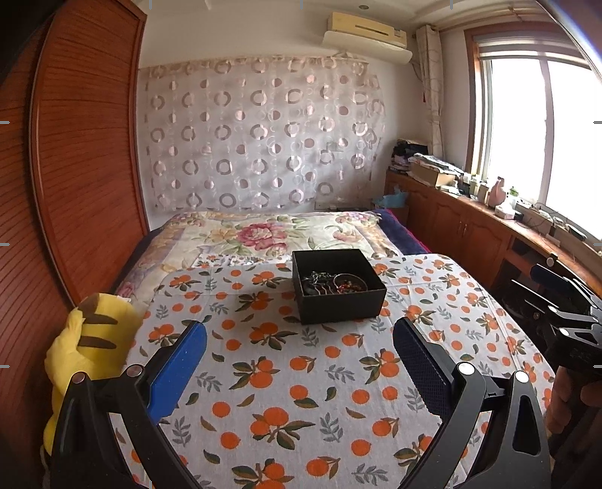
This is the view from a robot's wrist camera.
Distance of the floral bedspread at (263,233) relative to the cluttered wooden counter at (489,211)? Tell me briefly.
About 1.47 m, straight-line.
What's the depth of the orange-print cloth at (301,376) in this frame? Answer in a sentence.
The camera is 0.26 m from the orange-print cloth at (301,376).
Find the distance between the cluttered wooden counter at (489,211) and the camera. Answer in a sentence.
It's 1.14 m away.
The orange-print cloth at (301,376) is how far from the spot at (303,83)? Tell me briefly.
Best guess: 2.18 m.
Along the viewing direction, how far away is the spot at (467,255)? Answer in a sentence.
Its depth is about 1.28 m.
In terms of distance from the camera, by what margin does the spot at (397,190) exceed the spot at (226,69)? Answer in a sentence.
The spot at (397,190) is 0.55 m farther back.
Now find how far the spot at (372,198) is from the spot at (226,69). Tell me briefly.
Roughly 1.91 m.
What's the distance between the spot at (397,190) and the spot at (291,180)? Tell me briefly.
Around 1.01 m.
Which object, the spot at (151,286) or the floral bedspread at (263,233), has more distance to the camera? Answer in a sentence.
It's the floral bedspread at (263,233).
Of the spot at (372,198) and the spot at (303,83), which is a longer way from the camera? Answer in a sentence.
That would be the spot at (372,198).
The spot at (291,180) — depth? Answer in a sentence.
The spot at (291,180) sits about 2.09 m away.
